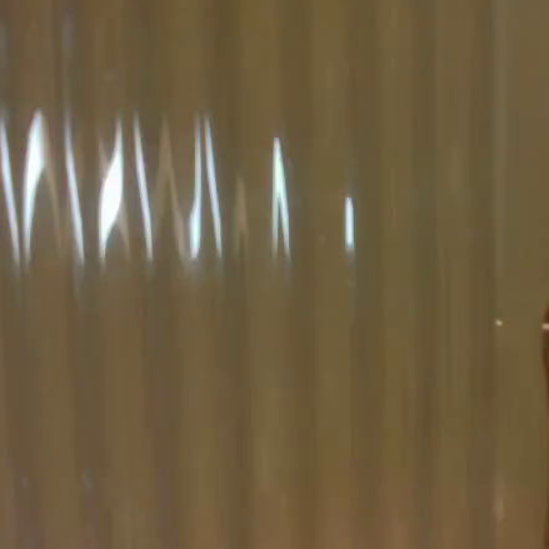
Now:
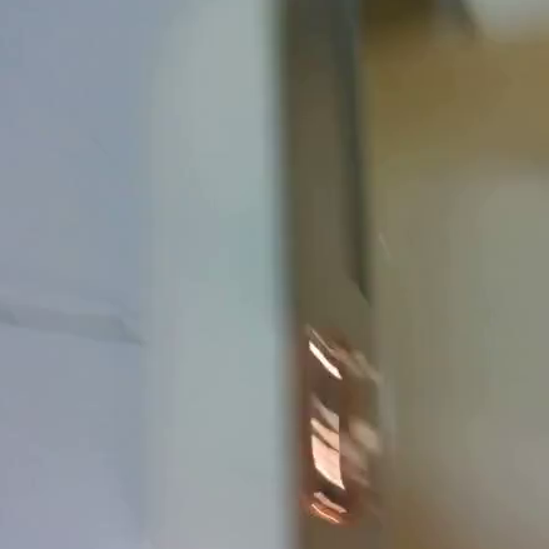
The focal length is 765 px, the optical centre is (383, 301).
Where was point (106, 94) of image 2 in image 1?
out of view
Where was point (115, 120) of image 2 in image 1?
out of view
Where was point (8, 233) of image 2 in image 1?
out of view
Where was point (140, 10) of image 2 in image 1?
out of view
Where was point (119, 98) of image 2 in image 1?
out of view
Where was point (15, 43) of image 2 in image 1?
out of view
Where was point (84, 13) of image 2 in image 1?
out of view
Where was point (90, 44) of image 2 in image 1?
out of view
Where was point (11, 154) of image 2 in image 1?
out of view
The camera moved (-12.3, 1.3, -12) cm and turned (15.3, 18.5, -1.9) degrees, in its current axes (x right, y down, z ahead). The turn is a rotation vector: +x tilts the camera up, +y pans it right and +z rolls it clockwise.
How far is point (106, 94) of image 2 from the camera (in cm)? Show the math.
Same point in image 1: out of view, so can't triangulate
Estimated depth ≈ 50.9 cm
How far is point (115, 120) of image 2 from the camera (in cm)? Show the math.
Same point in image 1: out of view, so can't triangulate
Estimated depth ≈ 51.9 cm
